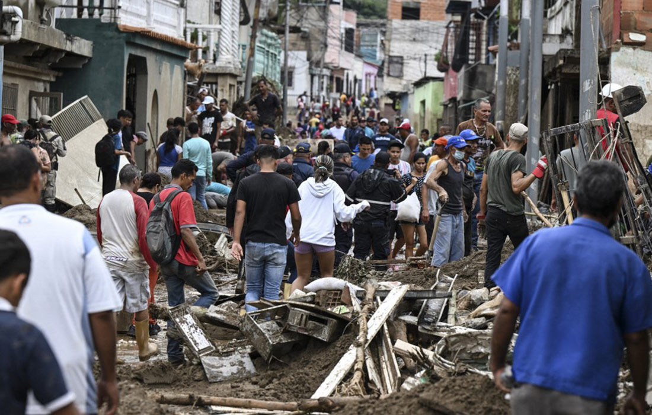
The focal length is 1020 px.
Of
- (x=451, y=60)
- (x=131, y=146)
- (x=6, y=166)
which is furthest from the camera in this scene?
(x=451, y=60)

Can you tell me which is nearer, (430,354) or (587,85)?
(430,354)

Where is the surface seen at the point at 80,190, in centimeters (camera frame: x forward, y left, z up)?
(1878, 454, 31)

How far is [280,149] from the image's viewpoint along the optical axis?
41.9 feet

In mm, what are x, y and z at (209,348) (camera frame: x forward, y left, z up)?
(8609, 986, -1192)

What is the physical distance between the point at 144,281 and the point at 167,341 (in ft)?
2.75

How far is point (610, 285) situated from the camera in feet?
14.0

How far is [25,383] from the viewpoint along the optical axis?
3301 mm

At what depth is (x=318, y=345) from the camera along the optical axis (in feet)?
28.6

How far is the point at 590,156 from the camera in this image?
795 cm

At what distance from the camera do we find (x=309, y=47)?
7356cm

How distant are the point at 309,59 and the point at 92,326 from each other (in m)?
69.4

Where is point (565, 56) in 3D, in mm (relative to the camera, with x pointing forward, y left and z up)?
(18125, -4263, 2689)

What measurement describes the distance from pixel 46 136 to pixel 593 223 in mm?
13290

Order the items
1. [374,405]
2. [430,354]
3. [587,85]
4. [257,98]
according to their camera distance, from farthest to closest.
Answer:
1. [257,98]
2. [587,85]
3. [430,354]
4. [374,405]

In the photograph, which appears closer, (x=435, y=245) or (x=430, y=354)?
(x=430, y=354)

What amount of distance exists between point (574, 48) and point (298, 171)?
8.66 meters

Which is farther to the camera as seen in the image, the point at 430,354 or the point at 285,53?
the point at 285,53

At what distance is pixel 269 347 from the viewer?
27.7 ft

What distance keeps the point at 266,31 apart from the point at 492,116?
27.2 m

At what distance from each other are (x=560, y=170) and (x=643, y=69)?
329 inches

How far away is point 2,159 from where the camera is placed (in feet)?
13.9

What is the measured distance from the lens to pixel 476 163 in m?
15.6
